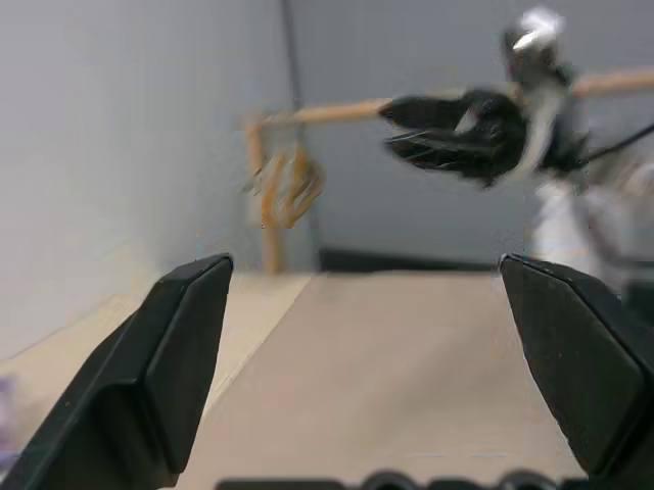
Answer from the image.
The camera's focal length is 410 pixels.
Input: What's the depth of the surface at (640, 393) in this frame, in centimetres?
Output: 6.0
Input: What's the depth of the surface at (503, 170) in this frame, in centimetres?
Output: 32.7
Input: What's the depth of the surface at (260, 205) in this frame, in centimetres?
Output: 70.8
